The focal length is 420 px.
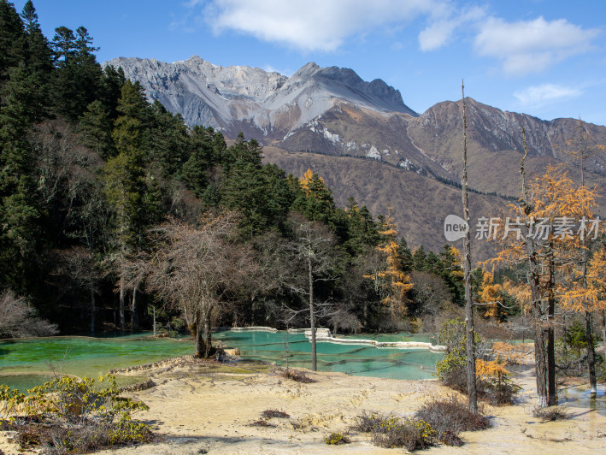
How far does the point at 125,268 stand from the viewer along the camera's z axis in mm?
23809

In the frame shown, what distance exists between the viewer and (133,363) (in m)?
16.5

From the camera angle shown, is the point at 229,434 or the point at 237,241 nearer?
the point at 229,434

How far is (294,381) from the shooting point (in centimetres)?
1452

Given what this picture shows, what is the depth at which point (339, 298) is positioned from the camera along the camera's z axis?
44.0m

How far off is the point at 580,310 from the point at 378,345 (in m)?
19.4

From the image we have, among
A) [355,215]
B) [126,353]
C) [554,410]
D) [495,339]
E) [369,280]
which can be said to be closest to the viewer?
[554,410]

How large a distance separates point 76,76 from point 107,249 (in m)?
24.1

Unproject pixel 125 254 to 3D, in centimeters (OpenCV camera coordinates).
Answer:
(-1342, 203, 3110)

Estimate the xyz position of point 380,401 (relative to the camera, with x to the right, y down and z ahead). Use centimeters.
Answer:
(232, 521, 1257)

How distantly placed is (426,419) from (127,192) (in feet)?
96.7

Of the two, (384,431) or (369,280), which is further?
(369,280)

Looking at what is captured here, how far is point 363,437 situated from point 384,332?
37.5 metres

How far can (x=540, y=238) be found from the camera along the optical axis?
496 inches

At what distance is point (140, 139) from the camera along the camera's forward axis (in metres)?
45.1

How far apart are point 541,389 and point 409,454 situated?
632 centimetres

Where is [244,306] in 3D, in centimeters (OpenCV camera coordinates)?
(-552, 736, 3873)

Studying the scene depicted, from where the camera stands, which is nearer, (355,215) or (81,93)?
(81,93)

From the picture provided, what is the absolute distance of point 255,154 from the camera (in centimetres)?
5888

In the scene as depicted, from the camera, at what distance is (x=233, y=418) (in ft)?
31.0

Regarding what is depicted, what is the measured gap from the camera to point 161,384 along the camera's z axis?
12.5m

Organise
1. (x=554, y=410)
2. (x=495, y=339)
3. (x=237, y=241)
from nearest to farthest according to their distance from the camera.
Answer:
(x=554, y=410) → (x=495, y=339) → (x=237, y=241)

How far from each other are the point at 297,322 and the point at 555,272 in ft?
96.4
